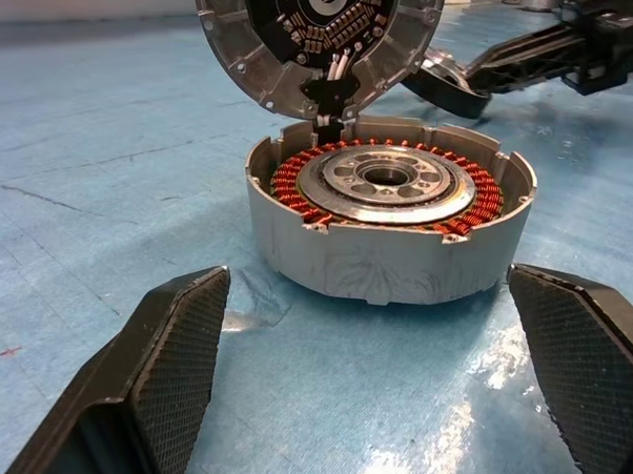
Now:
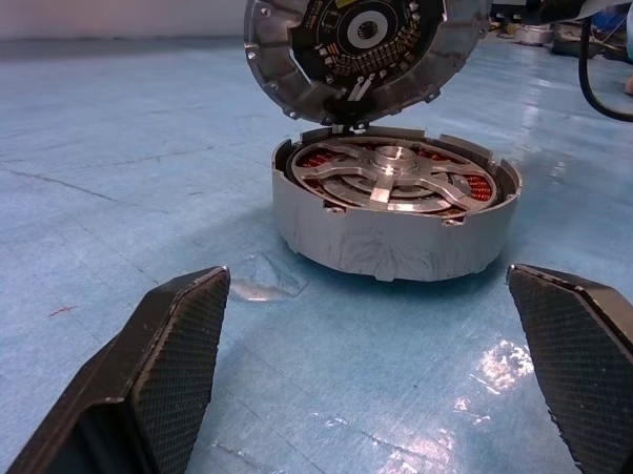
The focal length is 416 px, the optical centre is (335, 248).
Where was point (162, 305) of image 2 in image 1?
on the gripper
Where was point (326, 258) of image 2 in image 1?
[309, 280]
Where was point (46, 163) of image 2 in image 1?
[7, 167]
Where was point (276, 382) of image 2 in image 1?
[247, 440]
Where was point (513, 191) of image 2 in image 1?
[526, 192]
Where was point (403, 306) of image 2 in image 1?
[399, 333]
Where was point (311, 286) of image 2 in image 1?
[294, 310]
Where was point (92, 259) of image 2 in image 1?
[45, 284]
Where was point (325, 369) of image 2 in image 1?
[306, 421]
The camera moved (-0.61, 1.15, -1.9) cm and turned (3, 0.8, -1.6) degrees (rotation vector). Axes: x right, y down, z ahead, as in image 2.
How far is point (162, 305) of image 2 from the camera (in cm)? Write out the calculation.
Match in image 1: it moves with the camera, so can't triangulate
Depth: about 7.6 cm
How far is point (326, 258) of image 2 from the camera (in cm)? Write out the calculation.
Match in image 1: (309, 280)
Lens distortion: small
With the camera's turn undone = (309, 280) rotated by (-3, -0.8, 1.6) degrees = (302, 301)
Disparity in y = 301 - 258 = 43 px
Pixels from centre = 301 - 248 = 53 px
Depth = (focal length * move down - pixels from centre * move ahead) / disparity = (416 * 1.15 - 53 * (-1.9)) / 43 = (478.4 - (-100.7)) / 43 = 579.1 / 43 = 13.5 cm
